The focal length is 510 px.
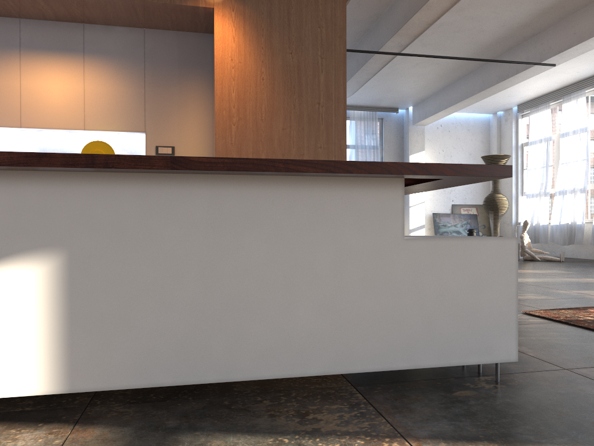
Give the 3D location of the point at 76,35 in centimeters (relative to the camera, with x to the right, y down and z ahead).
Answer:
(-203, -166, 431)

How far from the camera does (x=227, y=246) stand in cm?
199

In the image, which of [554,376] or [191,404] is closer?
[191,404]

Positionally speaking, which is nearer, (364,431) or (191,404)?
(364,431)

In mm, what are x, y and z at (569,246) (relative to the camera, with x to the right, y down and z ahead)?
(5885, 288, 12069)

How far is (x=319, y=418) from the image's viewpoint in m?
1.89

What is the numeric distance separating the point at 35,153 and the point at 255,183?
764 millimetres

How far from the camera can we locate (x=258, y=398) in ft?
6.96

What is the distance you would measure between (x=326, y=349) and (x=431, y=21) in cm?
608

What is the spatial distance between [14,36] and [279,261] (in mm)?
3625

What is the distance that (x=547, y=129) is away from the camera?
1273cm

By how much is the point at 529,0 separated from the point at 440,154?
7292 mm

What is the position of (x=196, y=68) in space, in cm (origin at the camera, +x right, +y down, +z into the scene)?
(-108, -146, 454)

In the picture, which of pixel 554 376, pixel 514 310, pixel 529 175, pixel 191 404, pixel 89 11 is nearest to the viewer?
pixel 191 404

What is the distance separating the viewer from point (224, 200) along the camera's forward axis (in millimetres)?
1984

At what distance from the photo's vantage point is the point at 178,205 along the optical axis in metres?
1.95

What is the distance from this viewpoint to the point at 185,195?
1951 millimetres

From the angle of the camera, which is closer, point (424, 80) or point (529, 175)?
point (424, 80)

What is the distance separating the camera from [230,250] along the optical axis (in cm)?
199

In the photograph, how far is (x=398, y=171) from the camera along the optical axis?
2.02 meters

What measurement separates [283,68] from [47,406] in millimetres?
3025

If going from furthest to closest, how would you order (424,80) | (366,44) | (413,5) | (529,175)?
(529,175) > (424,80) > (366,44) > (413,5)

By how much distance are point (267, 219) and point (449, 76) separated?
33.1ft
